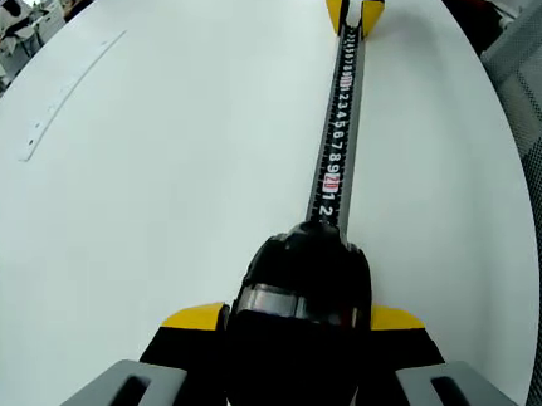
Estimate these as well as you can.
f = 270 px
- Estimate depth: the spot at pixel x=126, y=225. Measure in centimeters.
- 19.1 cm
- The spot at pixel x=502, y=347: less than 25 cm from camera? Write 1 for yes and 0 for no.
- 1
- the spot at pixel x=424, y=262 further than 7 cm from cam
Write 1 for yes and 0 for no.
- 1
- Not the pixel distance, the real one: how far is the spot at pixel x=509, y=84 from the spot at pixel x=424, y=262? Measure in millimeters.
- 249 mm
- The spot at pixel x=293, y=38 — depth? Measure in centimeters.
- 26.5 cm
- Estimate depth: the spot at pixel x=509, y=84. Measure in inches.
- 7.4 in
